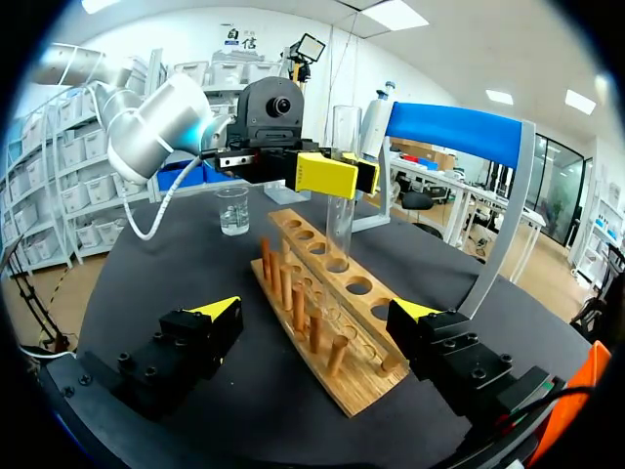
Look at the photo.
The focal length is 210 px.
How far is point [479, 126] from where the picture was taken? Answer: Roughly 0.18 metres from the viewpoint.
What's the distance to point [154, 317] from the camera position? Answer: I'd say 0.18 metres.
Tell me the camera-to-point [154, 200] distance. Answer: Looks like 1.35 metres.
